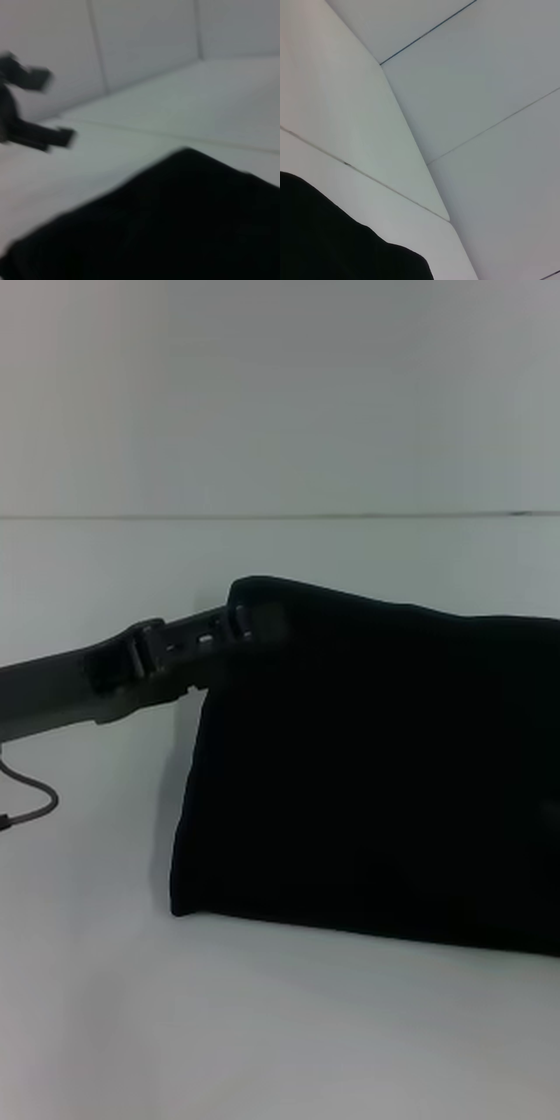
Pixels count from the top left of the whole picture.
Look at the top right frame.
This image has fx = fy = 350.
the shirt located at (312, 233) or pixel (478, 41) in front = shirt located at (312, 233)
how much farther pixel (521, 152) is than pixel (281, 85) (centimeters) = 38
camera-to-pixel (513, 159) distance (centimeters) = 82
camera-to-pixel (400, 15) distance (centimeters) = 93
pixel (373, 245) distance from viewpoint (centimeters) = 37
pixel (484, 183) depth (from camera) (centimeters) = 82
